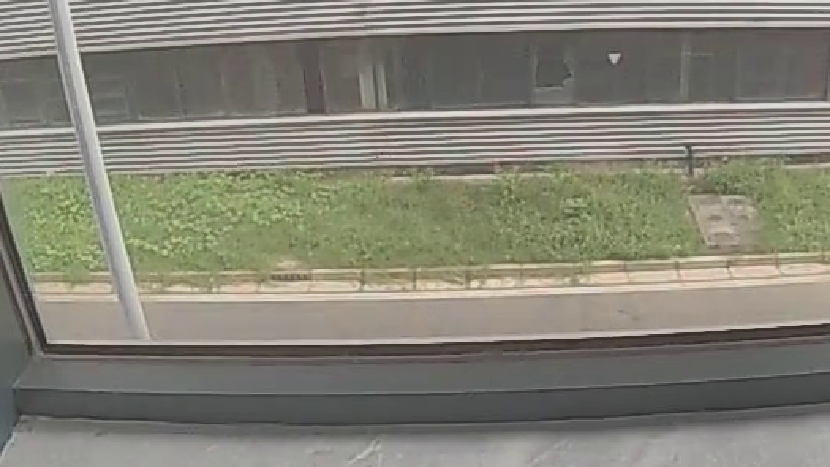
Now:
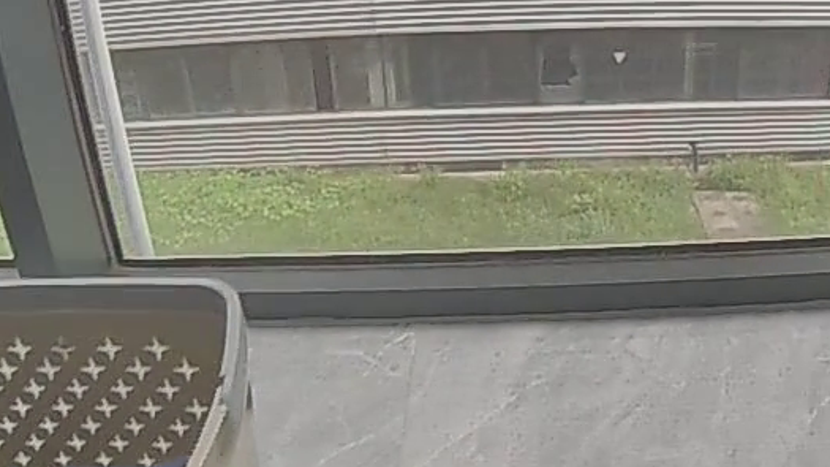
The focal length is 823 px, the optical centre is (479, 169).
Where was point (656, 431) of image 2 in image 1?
out of view
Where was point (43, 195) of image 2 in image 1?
out of view
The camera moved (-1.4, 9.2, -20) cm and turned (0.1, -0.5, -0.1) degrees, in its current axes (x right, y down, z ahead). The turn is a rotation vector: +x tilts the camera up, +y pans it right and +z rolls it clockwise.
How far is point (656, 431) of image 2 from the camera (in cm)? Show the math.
Same point in image 1: out of view, so can't triangulate
Depth: about 91.5 cm
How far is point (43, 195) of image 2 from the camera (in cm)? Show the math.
Same point in image 1: out of view, so can't triangulate
Depth: about 99.2 cm
